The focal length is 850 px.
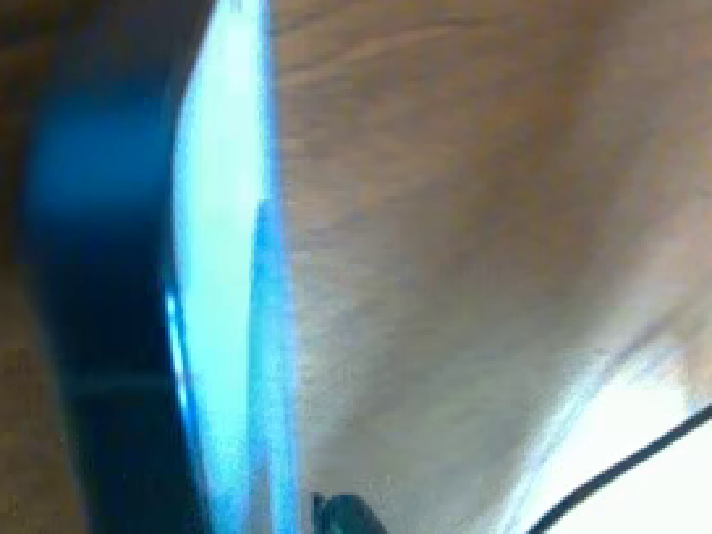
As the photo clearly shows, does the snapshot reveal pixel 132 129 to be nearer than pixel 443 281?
Yes

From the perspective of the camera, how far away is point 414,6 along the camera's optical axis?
5.56 inches

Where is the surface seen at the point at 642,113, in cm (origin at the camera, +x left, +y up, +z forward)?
(-7.4, 4.0, 22.8)

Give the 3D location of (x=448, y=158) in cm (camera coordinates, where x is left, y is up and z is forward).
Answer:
(-1.7, 2.1, 16.6)

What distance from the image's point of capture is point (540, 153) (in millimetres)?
194

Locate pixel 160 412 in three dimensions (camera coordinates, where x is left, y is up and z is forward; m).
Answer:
(0.012, -0.009, 0.050)

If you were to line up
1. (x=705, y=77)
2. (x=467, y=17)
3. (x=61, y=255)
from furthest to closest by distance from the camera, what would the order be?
(x=705, y=77) → (x=467, y=17) → (x=61, y=255)

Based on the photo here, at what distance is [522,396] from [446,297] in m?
0.065

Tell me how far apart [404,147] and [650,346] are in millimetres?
188

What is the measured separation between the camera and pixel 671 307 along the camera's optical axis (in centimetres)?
31.1

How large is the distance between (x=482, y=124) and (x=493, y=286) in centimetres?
4.5

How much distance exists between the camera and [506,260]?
0.658ft

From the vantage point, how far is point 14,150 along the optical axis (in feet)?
0.310

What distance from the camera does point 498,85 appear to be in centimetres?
16.9

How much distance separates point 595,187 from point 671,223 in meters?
0.067

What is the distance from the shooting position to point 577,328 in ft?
0.818

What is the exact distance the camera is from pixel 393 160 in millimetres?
153

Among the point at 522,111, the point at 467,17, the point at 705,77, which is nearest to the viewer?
the point at 467,17

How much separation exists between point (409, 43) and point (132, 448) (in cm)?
10.7

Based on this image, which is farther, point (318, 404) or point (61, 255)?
point (318, 404)

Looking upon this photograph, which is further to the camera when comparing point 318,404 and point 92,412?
point 318,404

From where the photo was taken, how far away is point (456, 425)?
8.40 inches

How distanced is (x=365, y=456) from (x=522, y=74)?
0.086m
